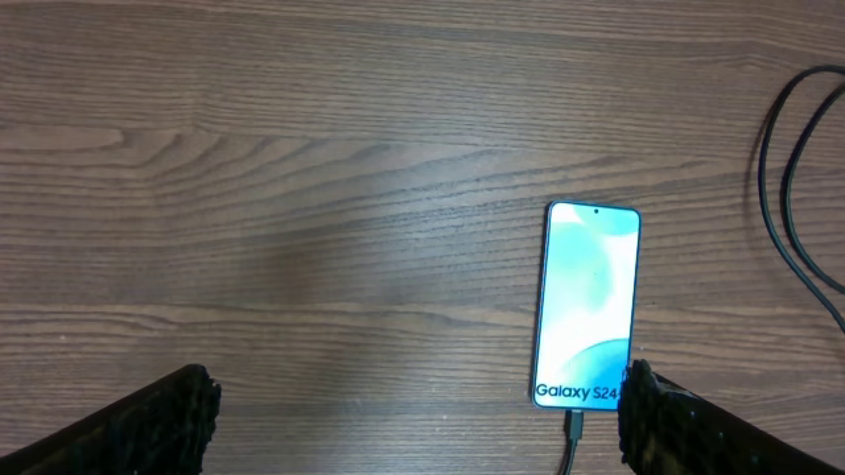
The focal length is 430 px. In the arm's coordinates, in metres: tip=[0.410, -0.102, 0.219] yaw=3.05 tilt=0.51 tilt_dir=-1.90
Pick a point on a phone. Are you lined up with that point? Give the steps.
Phone: pixel (588, 281)
Spot straight below the gripper: (382, 293)
Offset right in the picture ≈ 0.158 m
Offset up in the picture ≈ 0.009 m
Picture right, in the arm's axes = (cos(yaw), sin(yaw)) = (cos(3.05), sin(3.05)) = (-0.996, 0.091)
Picture up, in the arm's axes = (-sin(yaw), cos(yaw)) = (-0.091, -0.996)
Move = offset right × picture right + offset up × picture up = 0.158 × (-0.996, 0.091) + 0.009 × (-0.091, -0.996) = (-0.158, 0.005) m
Goal = tip + move = (0.410, -0.102) + (-0.158, 0.005) = (0.252, -0.097) m
Distance to move = √((-0.158)² + 0.005²) = 0.158 m
Lined up (within 0.02 m)? 0.158 ≥ 0.02, so no
